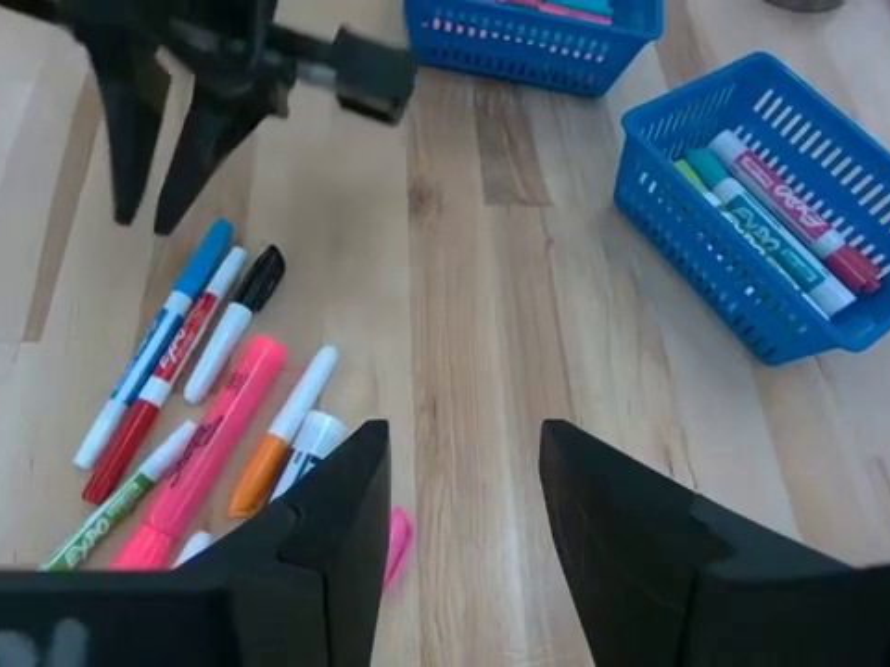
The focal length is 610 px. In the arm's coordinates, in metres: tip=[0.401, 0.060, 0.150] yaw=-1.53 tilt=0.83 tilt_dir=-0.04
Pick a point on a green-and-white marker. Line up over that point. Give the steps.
Green-and-white marker: pixel (139, 482)
Where the gripper would land: (398, 555)
Gap right in the image ≈ -0.109 m
Gap up in the image ≈ 0.026 m
Image right, in the arm's axes = (cos(yaw), sin(yaw)) = (cos(-1.53), sin(-1.53)) = (0.041, -0.999)
Image up, in the arm's axes = (-sin(yaw), cos(yaw)) = (0.999, 0.041)
Move = gap right * image right + gap up * image up = -0.109 * (0.041, -0.999) + 0.026 * (0.999, 0.041) = (0.022, 0.110) m
Target = tip + move = (0.401, 0.060) + (0.022, 0.110) = (0.423, 0.170) m
Distance to move = sqrt(0.022^2 + 0.110^2) = 0.112 m
Lined up before moving (within 0.02 m)? 0.112 >= 0.02, so no
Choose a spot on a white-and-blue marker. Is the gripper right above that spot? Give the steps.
White-and-blue marker: pixel (197, 271)
Where the gripper would land: (398, 555)
Gap right in the image ≈ -0.102 m
Gap up in the image ≈ 0.129 m
Image right, in the arm's axes = (cos(yaw), sin(yaw)) = (cos(-1.53), sin(-1.53)) = (0.041, -0.999)
Image up, in the arm's axes = (-sin(yaw), cos(yaw)) = (0.999, 0.041)
Move = gap right * image right + gap up * image up = -0.102 * (0.041, -0.999) + 0.129 * (0.999, 0.041) = (0.125, 0.107) m
Target = tip + move = (0.401, 0.060) + (0.125, 0.107) = (0.526, 0.167) m
Distance to move = sqrt(0.125^2 + 0.107^2) = 0.165 m
Lined up (within 0.02 m)? 0.165 >= 0.02, so no
